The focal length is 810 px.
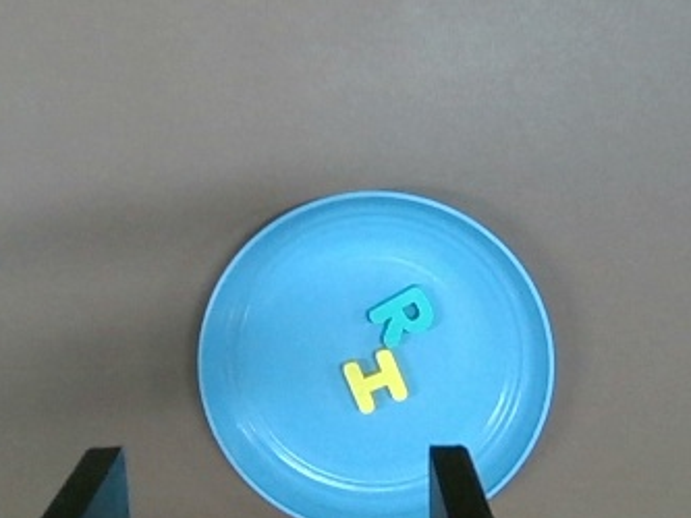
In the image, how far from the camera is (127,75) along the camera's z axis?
0.45 m

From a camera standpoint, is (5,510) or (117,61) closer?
(117,61)

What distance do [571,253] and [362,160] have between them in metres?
0.13

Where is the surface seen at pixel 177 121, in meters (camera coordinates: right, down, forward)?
(-0.097, -0.080, 0.457)

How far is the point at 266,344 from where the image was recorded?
18.46 inches

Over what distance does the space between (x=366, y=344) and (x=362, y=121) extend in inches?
5.07

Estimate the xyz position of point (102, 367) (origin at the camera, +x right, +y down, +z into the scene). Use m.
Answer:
(-0.145, 0.064, 0.482)

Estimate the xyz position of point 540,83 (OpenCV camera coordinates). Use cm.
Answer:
(11.0, -10.0, 45.0)

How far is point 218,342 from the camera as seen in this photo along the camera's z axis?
459 mm

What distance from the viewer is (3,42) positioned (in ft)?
1.48

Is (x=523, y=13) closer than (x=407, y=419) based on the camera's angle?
Yes

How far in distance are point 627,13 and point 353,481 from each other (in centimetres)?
31.0

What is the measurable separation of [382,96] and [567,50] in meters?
0.11

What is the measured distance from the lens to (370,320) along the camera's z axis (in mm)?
464

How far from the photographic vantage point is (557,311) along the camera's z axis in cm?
47.1

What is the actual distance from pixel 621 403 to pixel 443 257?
0.14 meters

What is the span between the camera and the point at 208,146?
0.46 metres

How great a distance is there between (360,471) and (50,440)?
0.613ft

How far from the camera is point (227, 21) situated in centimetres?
44.7

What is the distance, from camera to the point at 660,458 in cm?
48.5

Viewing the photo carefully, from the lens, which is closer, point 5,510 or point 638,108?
point 638,108
